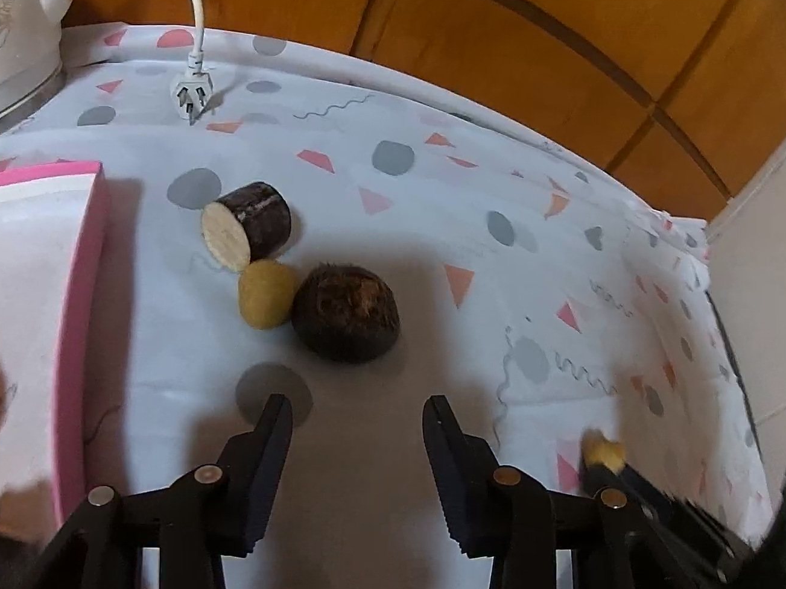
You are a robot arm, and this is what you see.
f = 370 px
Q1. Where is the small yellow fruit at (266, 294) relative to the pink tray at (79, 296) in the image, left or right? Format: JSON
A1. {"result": "right"}

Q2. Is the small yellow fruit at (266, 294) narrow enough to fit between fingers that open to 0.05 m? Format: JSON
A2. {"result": true}

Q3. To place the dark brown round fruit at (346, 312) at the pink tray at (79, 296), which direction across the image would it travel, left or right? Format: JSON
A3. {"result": "left"}

